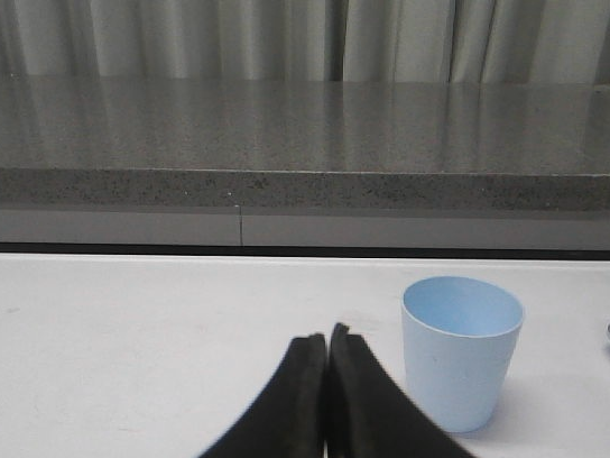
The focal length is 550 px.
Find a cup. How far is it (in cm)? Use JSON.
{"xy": [461, 320], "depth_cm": 39.2}
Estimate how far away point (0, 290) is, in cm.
52.5
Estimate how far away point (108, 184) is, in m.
0.56
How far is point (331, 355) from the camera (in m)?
0.11
